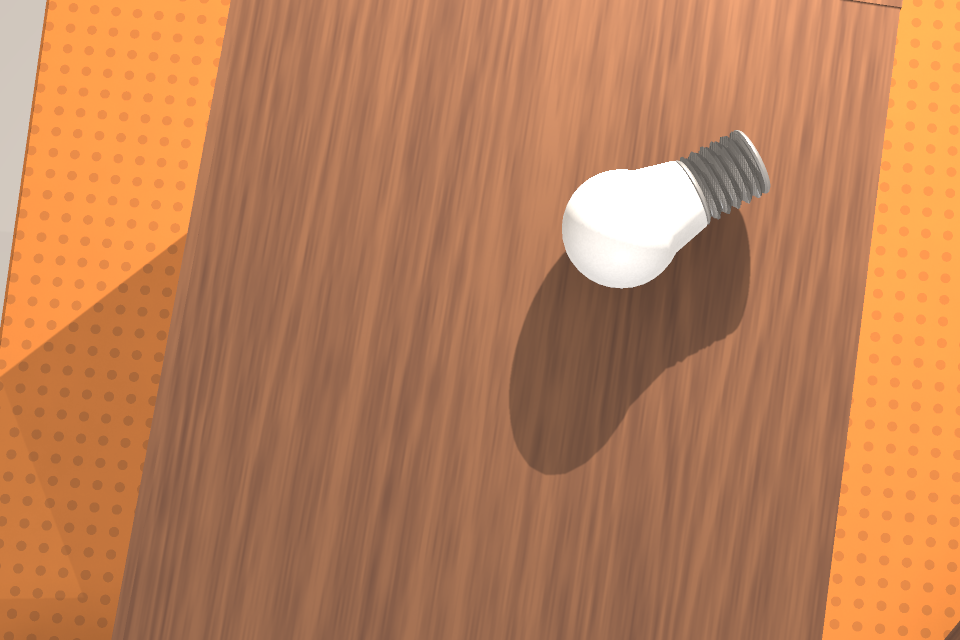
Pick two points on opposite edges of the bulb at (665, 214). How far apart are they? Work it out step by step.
Physical size ≈ 7.6 cm
Edges: (565, 246), (769, 181)
Apparent size = sqrt((769 - 565)^2 + (246 - 181)^2) = 214 px
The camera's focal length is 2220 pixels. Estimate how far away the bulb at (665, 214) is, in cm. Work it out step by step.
Distance = focal length * physical size / apparent size = 2220 * 7.6 / 214 = 78.8 cm
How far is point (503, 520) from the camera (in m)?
0.78
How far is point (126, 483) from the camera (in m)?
1.10
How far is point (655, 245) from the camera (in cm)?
76.2
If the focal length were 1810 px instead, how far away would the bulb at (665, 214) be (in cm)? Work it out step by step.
Distance = focal length * physical size / apparent size = 1810 * 7.6 / 214 = 64.3 cm
